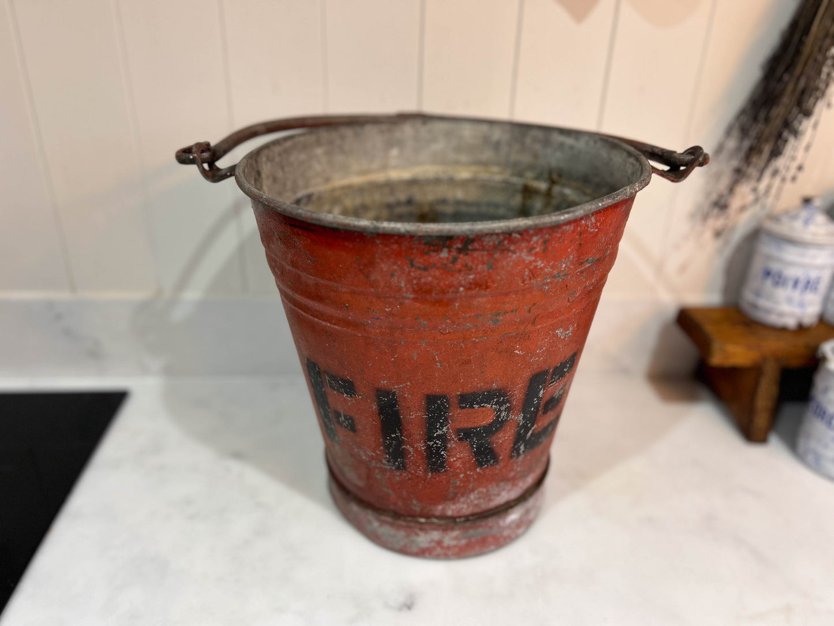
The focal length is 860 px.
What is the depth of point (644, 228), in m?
0.890
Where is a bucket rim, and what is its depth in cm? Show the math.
Position in the image: (448, 225)
Endpoints: (247, 195), (648, 182)
Apparent size = sqrt((648 - 247)^2 + (195 - 182)^2) = 401 px
Actual size ≈ 25.1 cm
Distance from the camera = focal length * actual size / apparent size = 860 * 25.1 / 401 = 53.8 cm
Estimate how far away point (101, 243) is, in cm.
86.7
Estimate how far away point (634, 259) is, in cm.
90.5
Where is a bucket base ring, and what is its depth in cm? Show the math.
Position in the image: (440, 528)
Endpoints: (348, 520), (530, 525)
Apparent size = sqrt((530 - 348)^2 + (525 - 520)^2) = 182 px
Actual size ≈ 14.9 cm
Distance from the camera = focal length * actual size / apparent size = 860 * 14.9 / 182 = 70.4 cm
